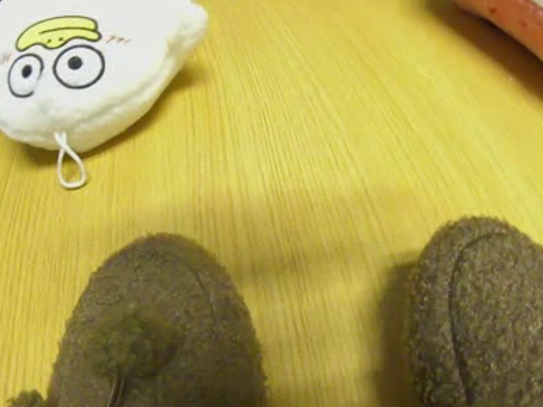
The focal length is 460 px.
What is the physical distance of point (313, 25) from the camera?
39.2 cm

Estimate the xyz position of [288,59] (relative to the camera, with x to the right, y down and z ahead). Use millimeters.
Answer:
(15, -132, 350)

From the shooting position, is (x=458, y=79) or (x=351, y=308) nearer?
(x=351, y=308)

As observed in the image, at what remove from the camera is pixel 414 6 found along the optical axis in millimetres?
426

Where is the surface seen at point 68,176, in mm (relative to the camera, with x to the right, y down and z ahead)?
(-132, -26, 285)

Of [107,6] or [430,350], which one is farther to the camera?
[107,6]

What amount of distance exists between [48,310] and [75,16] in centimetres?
20.6

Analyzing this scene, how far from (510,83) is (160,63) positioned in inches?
10.09

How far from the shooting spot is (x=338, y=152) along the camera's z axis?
271 millimetres

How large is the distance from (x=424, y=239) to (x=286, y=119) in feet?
0.417

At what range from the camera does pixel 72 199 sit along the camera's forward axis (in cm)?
27.0

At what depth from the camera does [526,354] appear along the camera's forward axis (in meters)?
0.113

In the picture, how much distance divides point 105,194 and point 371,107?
0.592 ft

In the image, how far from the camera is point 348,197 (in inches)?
9.68

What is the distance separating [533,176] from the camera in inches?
9.86

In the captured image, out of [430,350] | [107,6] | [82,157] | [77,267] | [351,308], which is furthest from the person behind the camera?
[82,157]

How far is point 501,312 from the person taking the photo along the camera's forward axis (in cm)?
12.7

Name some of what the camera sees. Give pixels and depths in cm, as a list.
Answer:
- round yellow wooden table (302,129): 28.8 cm
